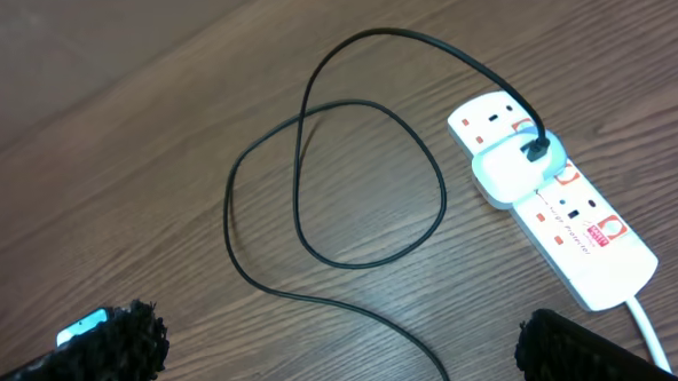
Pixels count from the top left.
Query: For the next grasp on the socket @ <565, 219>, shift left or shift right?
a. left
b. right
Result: b
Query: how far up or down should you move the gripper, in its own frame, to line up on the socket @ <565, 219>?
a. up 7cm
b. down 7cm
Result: b
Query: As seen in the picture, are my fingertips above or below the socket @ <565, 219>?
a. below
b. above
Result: a
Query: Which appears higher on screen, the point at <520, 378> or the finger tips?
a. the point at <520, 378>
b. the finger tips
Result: b
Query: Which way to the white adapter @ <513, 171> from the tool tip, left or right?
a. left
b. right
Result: b
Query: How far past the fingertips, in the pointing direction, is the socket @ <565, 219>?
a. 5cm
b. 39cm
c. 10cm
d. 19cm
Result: d
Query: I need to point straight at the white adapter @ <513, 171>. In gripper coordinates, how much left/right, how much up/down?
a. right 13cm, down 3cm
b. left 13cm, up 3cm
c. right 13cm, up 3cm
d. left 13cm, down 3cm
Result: a
